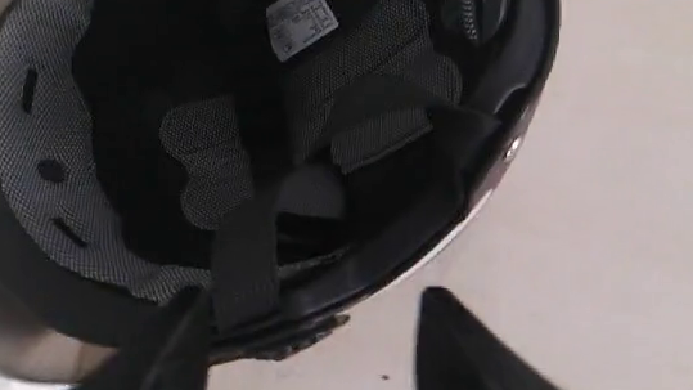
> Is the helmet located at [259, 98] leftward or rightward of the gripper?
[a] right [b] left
b
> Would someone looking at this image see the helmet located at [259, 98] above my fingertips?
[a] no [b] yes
b
